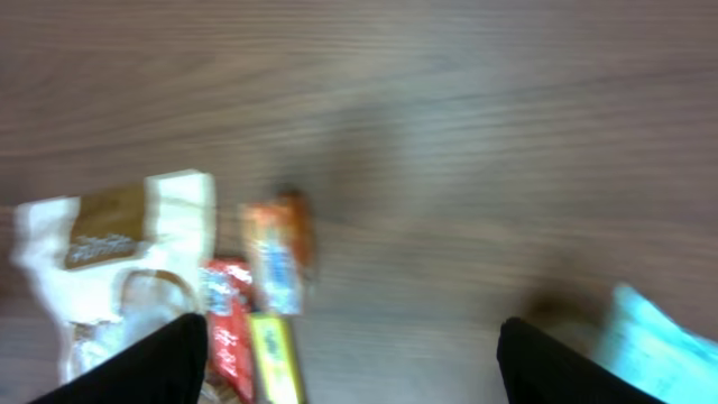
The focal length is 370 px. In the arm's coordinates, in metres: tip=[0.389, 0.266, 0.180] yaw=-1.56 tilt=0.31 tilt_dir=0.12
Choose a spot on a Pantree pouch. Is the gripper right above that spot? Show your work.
Pantree pouch: at (116, 245)
Going straight down, the gripper lands at: (365, 216)
Error right in the image ≈ -0.187 m
Error up in the image ≈ -0.023 m
Image right, in the arm's axes = (cos(yaw), sin(yaw)) = (cos(-1.56), sin(-1.56)) = (0.011, -1.000)
Image up, in the arm's axes = (-sin(yaw), cos(yaw)) = (1.000, 0.011)
Move = error right · image right + error up · image up = -0.187 · (0.011, -1.000) + (-0.023) · (1.000, 0.011) = (-0.025, 0.187) m
Goal = tip + move = (0.389, 0.266) + (-0.025, 0.187) = (0.364, 0.453) m
Distance to move = √((-0.025)² + 0.187²) = 0.189 m
Lined up (within 0.02 m)? 0.189 ≥ 0.02, so no
